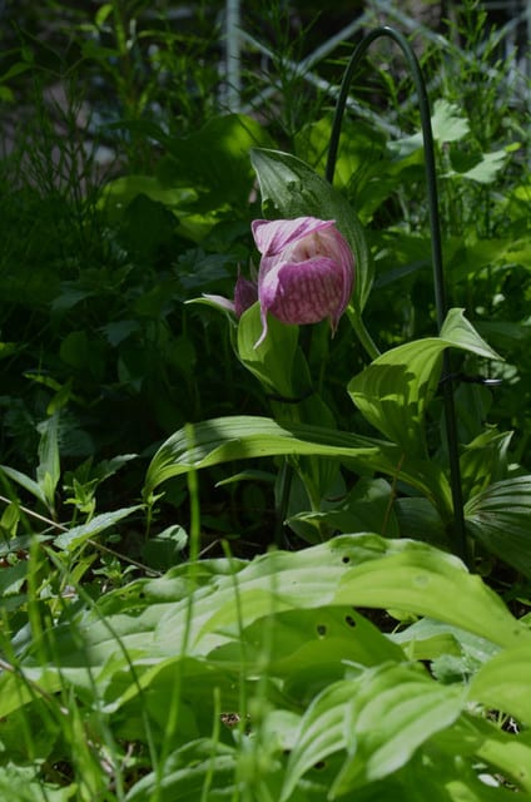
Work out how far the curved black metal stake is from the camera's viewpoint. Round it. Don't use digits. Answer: eighty centimetres
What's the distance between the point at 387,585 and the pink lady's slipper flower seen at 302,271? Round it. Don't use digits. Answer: twenty-three centimetres
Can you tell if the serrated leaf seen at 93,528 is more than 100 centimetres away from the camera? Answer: no
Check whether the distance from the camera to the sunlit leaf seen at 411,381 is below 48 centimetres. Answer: no
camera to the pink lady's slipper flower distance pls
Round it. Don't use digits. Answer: seventy-seven centimetres
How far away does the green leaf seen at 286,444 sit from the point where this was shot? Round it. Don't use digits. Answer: eighty centimetres
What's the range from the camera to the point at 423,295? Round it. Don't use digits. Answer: one hundred eight centimetres
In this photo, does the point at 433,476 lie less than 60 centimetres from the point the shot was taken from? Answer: no
